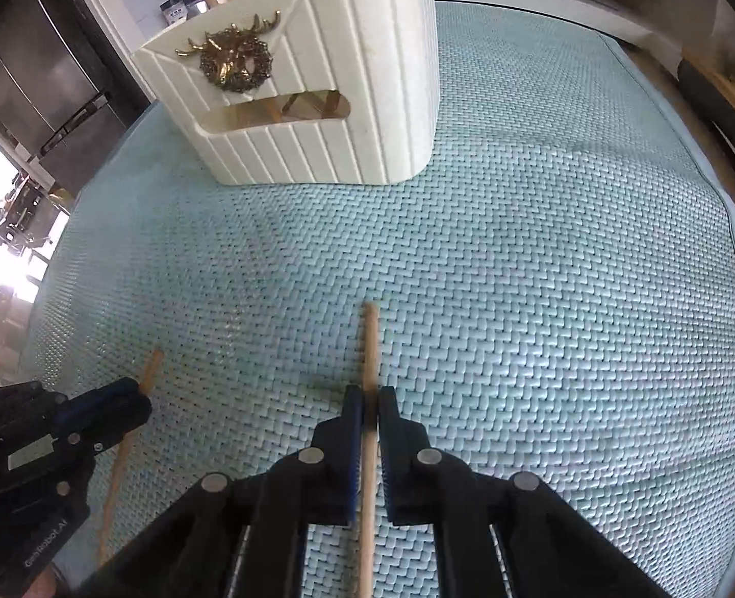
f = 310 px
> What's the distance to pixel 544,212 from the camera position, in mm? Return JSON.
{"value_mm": 153}
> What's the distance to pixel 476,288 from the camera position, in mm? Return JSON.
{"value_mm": 142}
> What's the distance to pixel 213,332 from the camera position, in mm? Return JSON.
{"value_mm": 157}
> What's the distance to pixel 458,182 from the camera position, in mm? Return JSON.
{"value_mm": 171}
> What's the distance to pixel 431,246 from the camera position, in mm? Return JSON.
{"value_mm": 155}
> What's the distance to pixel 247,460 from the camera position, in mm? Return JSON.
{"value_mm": 125}
